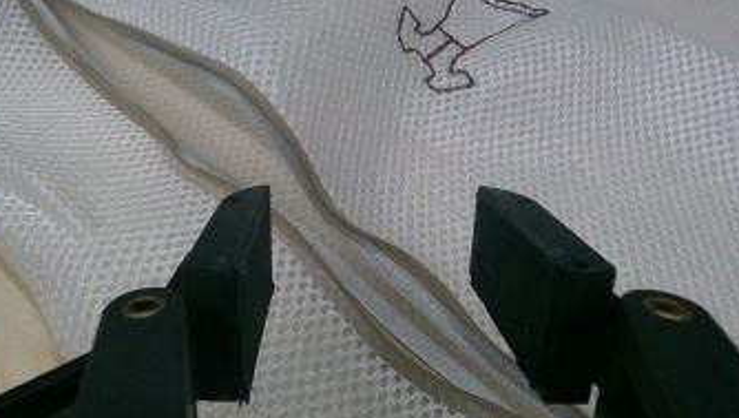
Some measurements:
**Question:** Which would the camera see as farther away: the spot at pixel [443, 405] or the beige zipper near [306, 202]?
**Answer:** the beige zipper near [306, 202]

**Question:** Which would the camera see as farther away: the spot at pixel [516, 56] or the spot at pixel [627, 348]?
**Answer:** the spot at pixel [516, 56]

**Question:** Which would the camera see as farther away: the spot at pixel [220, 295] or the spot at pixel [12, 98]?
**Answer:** the spot at pixel [12, 98]

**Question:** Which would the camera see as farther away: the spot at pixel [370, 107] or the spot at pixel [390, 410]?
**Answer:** the spot at pixel [370, 107]

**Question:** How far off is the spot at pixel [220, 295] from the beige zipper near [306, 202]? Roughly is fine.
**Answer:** 4 inches

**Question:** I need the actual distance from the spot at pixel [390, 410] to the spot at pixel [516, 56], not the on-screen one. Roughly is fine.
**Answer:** 6 inches

